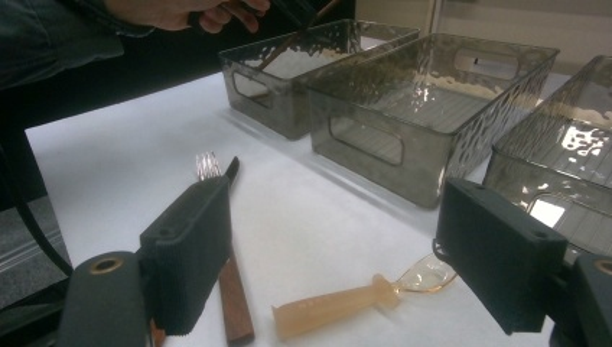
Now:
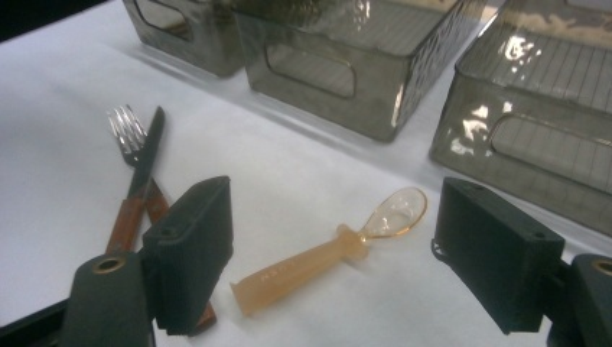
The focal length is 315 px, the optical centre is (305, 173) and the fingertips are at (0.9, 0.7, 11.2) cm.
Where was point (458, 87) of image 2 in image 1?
[494, 164]
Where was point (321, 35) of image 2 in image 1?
[376, 111]
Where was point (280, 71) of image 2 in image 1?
[340, 138]
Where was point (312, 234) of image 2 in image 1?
[350, 278]
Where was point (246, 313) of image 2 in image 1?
[280, 337]
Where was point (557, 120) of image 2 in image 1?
[595, 203]
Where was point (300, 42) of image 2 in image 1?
[360, 116]
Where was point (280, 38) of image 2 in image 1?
[343, 112]
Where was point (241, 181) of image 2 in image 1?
[293, 225]
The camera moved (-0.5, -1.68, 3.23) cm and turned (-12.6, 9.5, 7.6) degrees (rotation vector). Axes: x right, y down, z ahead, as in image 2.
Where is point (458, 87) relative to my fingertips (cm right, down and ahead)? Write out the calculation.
In image 1: (494, 164)
Lens distortion: small
Without the rotation = (494, 164) rotated by (12.6, -9.5, -7.6) degrees = (427, 76)
Shift in x = 427 - 458 = -31 px
Pixels from centre = 427 - 305 = 122 px
Depth = (focal length · move right - pixels from centre · move ahead) / shift = (315 · (-0.5) - 122 · 3.23) / (-31) = (-157.5 - 394.06) / (-31) = -551.56 / (-31) = 17.8 cm
Right of the camera = (x - centre x) · depth / focal length = (458 - 305) · 17.8 / 315 = 8.6 cm
Down from the camera = (y - centre y) · depth / focal length = (87 - 173) · 17.8 / 315 = -4.9 cm
From the fingertips = (right, down, depth) - fingertips = (8.6, -4.9, 17.8) - (0.9, 0.7, 11.2) = (7.7, -5.6, 6.6) cm
Between the fingers? no
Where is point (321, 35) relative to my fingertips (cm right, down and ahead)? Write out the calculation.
In image 1: (376, 111)
Lens distortion: small
Without the rotation = (376, 111) rotated by (12.6, -9.5, -7.6) degrees = (312, 31)
Shift in x = 312 - 321 = -9 px, too small to triangulate
Depth ≈ 21.4 cm
Right of the camera = (x - centre x) · depth / focal length = (321 - 305) · 21.4 / 315 = 1.1 cm
Down from the camera = (y - centre y) · depth / focal length = (35 - 173) · 21.4 / 315 = -9.4 cm
From the fingertips = (right, down, depth) - fingertips = (1.1, -9.4, 21.4) - (0.9, 0.7, 11.2) = (0.2, -10.1, 10.2) cm
Between the fingers? no
